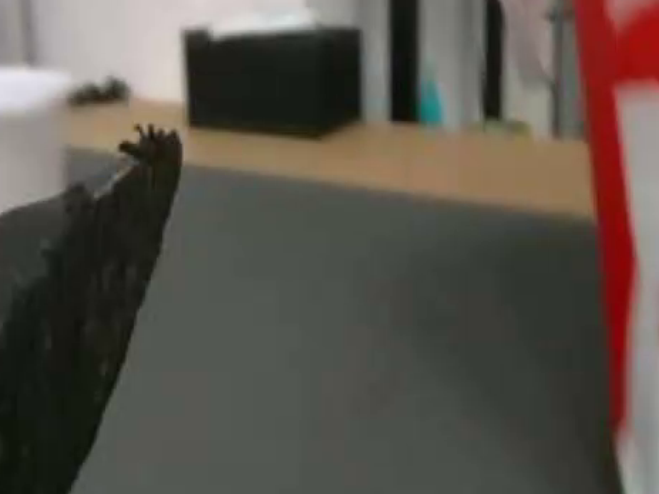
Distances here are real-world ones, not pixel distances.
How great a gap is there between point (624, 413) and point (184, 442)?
20.8cm

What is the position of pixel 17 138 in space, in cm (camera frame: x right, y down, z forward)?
(-20.5, -5.5, 48.0)

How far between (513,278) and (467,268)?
0.03m

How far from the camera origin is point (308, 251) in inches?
21.19

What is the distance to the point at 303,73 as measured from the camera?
2.703 ft

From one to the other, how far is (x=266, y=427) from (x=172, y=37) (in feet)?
2.59

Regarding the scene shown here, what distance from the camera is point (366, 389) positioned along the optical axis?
38.4 centimetres

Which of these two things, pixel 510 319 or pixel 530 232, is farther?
pixel 530 232

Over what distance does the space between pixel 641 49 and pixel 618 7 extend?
0.02 metres

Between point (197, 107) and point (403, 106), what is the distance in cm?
32.4

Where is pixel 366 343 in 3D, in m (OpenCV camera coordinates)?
(0.023, 0.043, 0.422)

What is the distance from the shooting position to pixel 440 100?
1.21m

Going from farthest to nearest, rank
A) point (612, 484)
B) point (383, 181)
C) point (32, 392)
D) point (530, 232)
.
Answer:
point (383, 181), point (530, 232), point (612, 484), point (32, 392)

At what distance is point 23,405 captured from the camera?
0.280 ft

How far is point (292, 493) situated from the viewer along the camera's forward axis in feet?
1.06

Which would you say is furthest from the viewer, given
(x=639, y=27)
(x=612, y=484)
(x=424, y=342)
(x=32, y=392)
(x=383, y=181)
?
(x=383, y=181)

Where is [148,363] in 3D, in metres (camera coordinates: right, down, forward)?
(-0.102, 0.049, 0.418)

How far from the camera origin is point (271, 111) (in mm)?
856

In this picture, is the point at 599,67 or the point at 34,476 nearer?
the point at 34,476

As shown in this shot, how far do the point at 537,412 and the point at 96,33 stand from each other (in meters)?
0.96

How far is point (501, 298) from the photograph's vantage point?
1.512 feet

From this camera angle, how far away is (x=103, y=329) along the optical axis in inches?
4.04

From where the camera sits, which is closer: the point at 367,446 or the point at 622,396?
the point at 622,396
